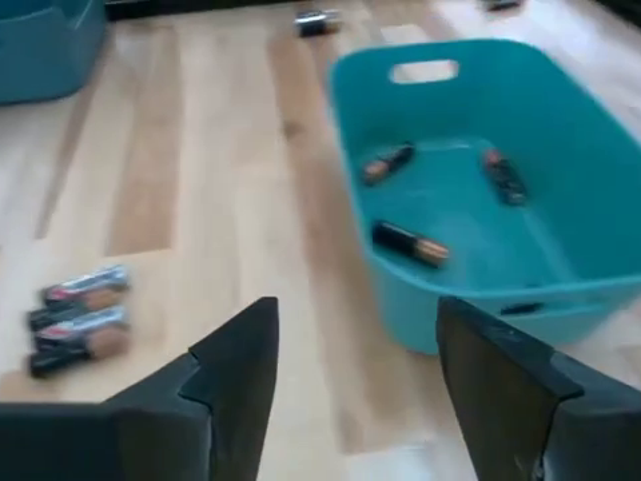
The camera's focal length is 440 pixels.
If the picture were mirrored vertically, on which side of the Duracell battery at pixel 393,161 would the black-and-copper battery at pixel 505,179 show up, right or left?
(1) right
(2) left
1
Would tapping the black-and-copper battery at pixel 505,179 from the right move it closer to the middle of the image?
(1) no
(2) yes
2
